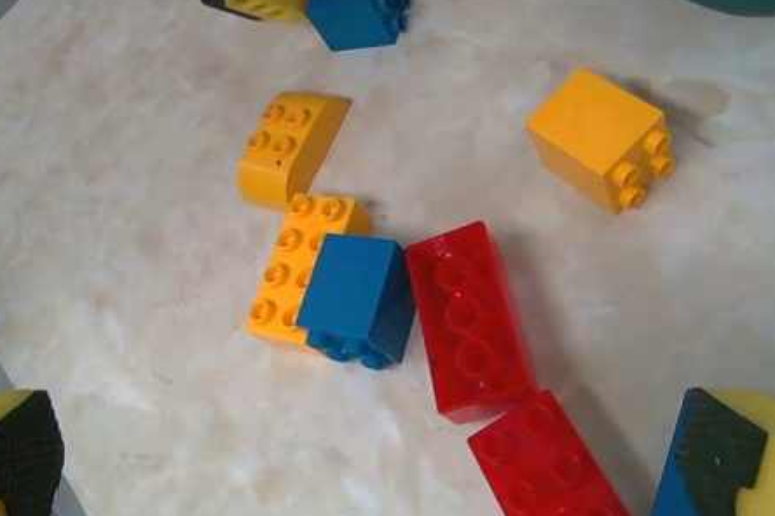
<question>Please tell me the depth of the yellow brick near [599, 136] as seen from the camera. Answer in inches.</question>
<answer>9.5</answer>
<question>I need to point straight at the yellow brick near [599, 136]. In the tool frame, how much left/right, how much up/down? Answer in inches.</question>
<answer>right by 3.2; down by 0.9</answer>
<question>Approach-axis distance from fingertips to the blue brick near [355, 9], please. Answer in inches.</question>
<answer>10.5</answer>
